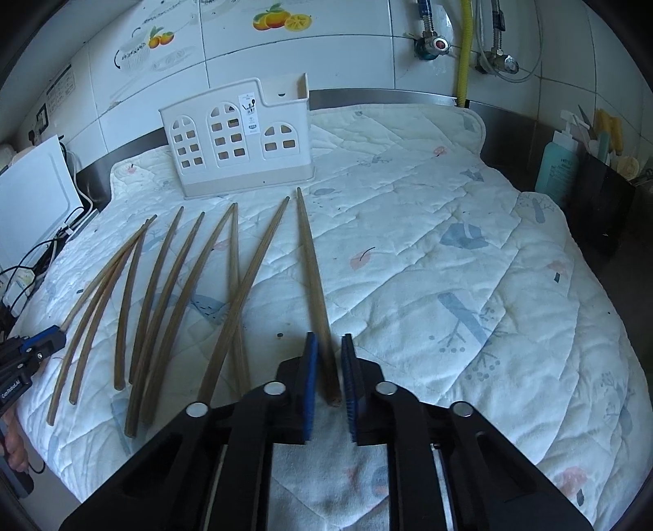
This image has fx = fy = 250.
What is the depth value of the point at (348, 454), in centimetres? 9.0
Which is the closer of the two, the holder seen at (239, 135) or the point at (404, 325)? point at (404, 325)
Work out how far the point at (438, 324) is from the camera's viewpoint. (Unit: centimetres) 13.3
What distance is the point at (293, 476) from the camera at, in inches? 3.3
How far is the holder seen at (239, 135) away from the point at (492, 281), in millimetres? 297
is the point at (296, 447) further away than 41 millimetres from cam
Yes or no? yes
